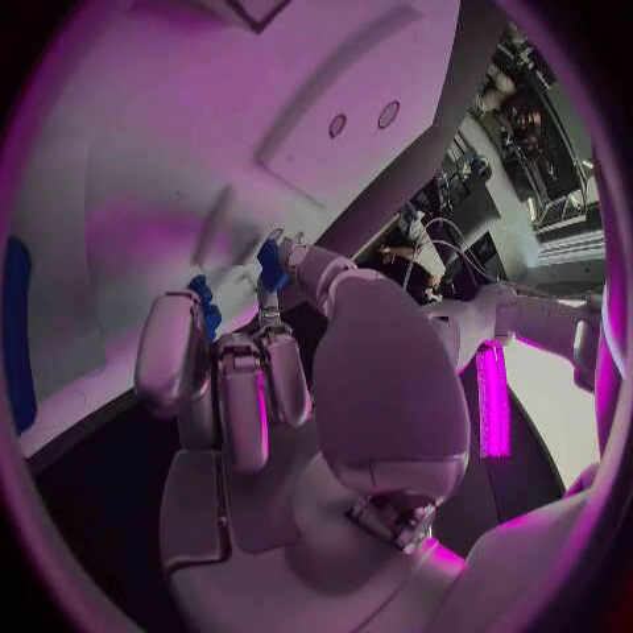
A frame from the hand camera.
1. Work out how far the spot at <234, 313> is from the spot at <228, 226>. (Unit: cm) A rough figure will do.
16 cm
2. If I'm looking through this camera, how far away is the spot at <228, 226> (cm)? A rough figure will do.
9 cm
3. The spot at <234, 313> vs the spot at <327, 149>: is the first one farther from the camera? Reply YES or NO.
YES
